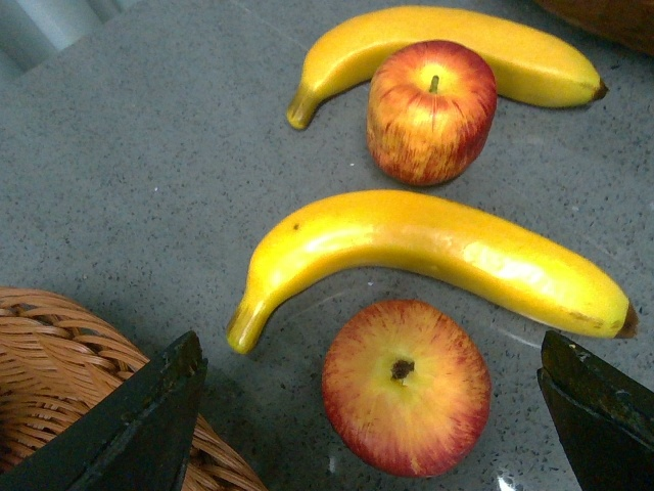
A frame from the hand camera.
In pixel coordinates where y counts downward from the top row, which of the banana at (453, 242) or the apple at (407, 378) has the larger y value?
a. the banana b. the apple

b.

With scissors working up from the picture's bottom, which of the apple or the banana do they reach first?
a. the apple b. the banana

a.

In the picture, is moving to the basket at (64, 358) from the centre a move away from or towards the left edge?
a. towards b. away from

a.

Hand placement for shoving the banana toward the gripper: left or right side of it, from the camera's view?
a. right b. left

a.

